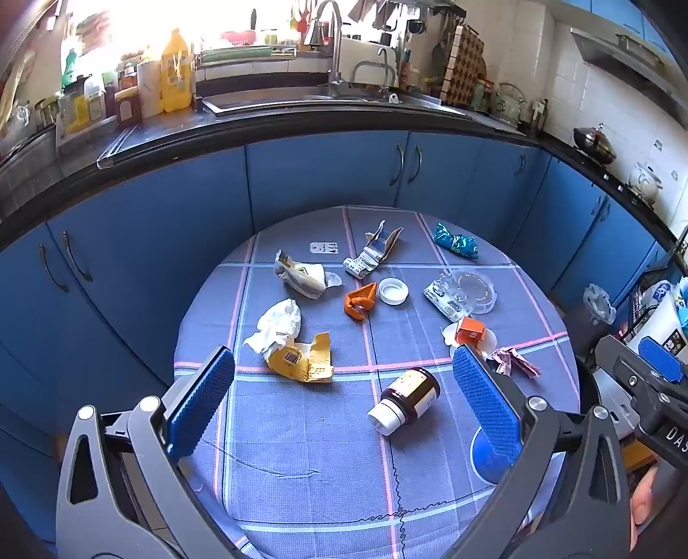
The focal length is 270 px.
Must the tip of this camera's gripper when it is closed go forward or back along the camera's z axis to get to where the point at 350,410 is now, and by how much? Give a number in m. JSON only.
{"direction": "forward", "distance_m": 0.115}

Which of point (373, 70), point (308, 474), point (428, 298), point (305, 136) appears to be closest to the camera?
point (308, 474)

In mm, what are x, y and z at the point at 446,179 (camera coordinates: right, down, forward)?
(319, -298, 737)

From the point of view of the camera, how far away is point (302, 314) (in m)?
0.326

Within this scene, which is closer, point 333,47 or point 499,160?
point 333,47

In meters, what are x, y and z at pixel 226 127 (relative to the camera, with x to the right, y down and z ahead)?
(-0.183, -0.233, 0.340)

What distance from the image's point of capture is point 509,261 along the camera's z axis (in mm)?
448

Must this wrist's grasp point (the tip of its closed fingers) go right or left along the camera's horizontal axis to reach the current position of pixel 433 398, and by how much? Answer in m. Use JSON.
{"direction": "right", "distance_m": 0.087}

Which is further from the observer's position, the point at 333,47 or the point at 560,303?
the point at 560,303

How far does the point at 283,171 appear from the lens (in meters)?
0.444

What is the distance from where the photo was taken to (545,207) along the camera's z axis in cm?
112.5

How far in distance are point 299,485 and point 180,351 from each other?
200 mm

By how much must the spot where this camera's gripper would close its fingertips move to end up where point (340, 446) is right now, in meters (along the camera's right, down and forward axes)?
(-0.003, 0.128, 0.087)

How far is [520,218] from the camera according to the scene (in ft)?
4.276

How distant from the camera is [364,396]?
0.258m

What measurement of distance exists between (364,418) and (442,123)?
68.2cm

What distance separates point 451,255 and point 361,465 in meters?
0.362

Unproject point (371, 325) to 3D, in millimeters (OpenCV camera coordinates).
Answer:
(35, 60, 324)

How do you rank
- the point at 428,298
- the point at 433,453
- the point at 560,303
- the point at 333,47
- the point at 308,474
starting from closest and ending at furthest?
1. the point at 308,474
2. the point at 433,453
3. the point at 428,298
4. the point at 333,47
5. the point at 560,303

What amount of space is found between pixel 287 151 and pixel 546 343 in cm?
53.8

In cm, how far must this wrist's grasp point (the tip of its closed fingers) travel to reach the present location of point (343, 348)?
17.3

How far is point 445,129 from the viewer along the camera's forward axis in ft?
1.956

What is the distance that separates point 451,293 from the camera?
0.371 m

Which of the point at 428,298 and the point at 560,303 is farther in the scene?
the point at 560,303

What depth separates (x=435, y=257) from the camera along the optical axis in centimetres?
43.1

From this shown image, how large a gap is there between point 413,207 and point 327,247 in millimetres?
415

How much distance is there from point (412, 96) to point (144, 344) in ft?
4.163
